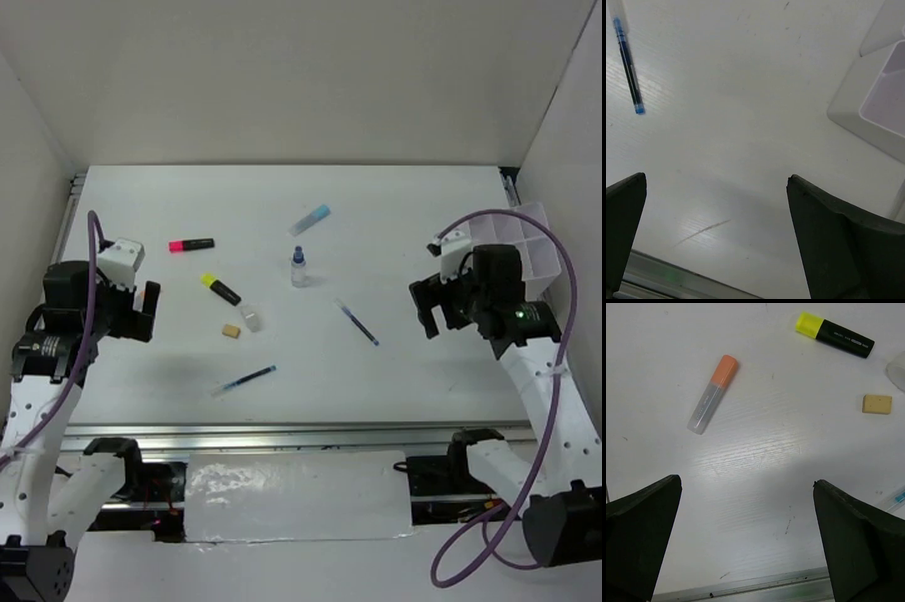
### Looking at the image, does the blue pen at (628, 68) sit to the right of the end effector?
No

### you're the gripper. is the tray at (888, 106) less than 8 in from your fingertips?
No

### Depth estimate for the blue pen at (628, 68), please.
Around 11.4 in.

